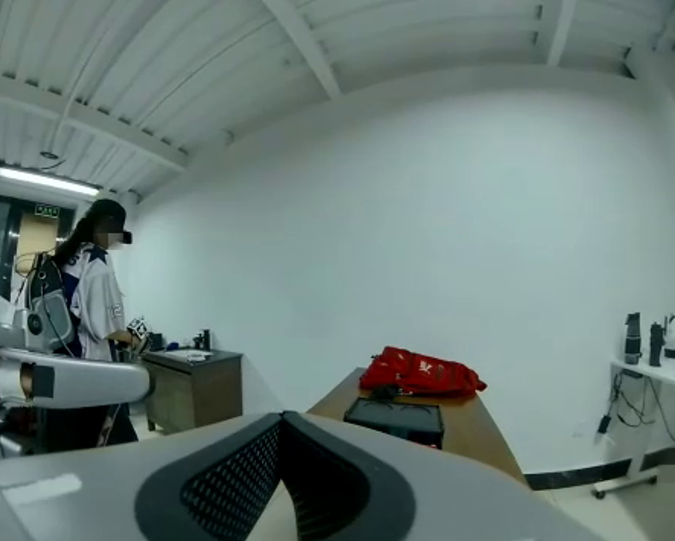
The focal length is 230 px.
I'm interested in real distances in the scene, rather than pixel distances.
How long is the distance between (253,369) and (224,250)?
3.387ft

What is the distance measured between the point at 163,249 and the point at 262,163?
1.553 meters

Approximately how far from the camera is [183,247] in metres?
2.049

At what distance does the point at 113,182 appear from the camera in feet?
7.575

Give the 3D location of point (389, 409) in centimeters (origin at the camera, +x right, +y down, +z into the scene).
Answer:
(15.7, 37.3, 57.1)

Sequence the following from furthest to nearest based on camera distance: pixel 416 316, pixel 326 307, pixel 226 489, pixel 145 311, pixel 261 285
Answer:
pixel 145 311 → pixel 261 285 → pixel 326 307 → pixel 416 316 → pixel 226 489

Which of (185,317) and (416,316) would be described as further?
(185,317)

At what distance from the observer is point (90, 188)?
5.539 feet

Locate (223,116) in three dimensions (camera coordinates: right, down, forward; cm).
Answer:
(-101.2, -153.4, 188.4)

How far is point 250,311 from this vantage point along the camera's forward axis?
1637mm

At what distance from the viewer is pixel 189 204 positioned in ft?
6.966

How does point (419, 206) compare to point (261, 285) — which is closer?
point (419, 206)

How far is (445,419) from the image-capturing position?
2.025 ft

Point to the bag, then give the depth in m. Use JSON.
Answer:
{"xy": [419, 372], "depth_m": 0.930}

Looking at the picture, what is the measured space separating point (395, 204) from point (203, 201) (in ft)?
5.879

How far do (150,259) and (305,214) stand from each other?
86.97 inches

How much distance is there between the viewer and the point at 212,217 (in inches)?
76.75

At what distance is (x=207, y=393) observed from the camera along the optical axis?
4.073 ft

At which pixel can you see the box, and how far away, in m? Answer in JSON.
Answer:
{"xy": [395, 416], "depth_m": 0.521}
